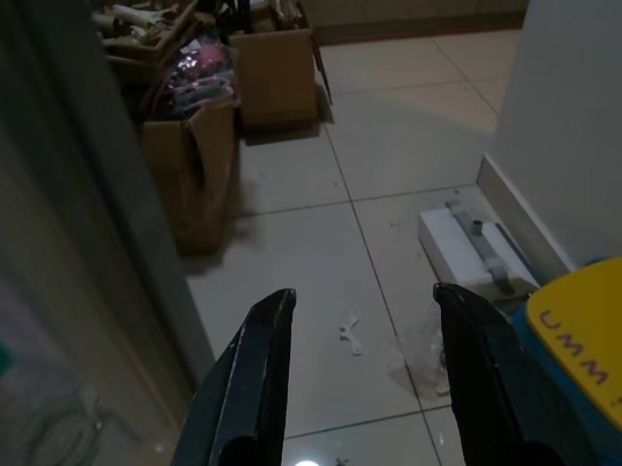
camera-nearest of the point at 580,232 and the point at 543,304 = point at 543,304
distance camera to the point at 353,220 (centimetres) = 115.4
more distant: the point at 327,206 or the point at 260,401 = point at 327,206
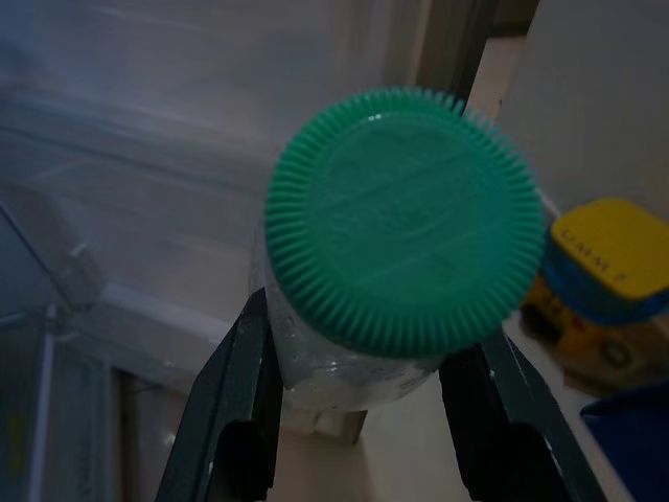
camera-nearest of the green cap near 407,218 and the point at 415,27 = green cap near 407,218
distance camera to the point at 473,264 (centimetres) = 6.1
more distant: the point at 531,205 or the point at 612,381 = point at 612,381
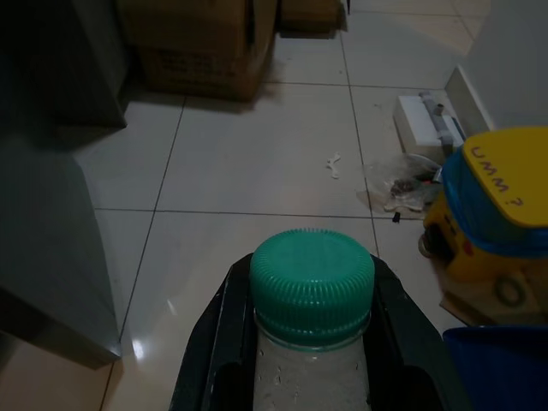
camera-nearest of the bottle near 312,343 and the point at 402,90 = bottle near 312,343
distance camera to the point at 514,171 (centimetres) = 65.1
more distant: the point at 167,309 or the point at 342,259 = point at 167,309
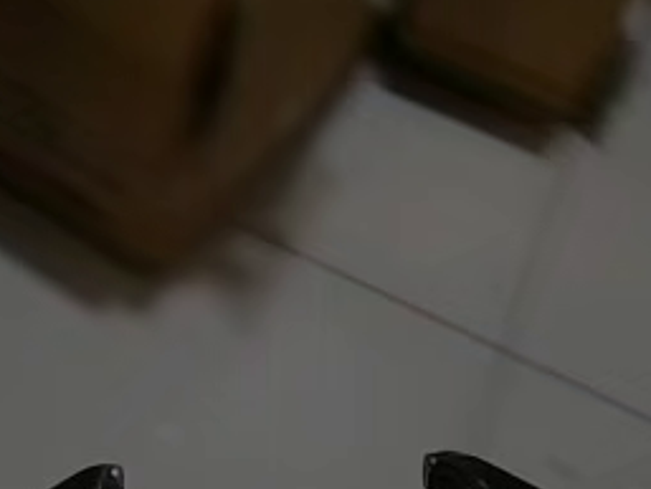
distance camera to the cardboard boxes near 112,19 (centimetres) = 79.4
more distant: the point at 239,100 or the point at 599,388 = point at 599,388
